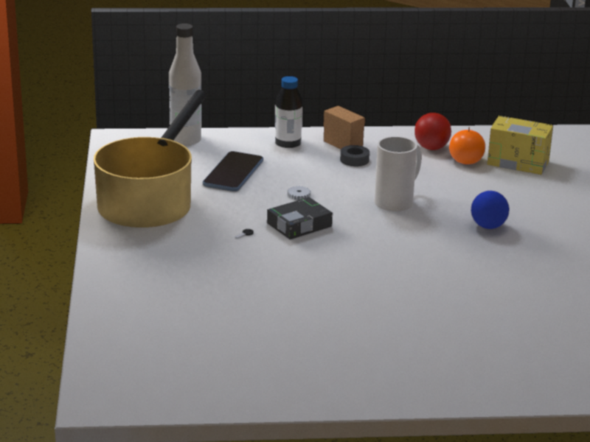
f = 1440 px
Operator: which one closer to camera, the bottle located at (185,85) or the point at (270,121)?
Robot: The bottle located at (185,85)
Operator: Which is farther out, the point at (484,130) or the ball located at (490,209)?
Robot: The point at (484,130)
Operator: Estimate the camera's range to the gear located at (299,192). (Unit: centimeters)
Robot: 259 centimetres
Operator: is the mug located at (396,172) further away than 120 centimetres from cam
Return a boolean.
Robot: True
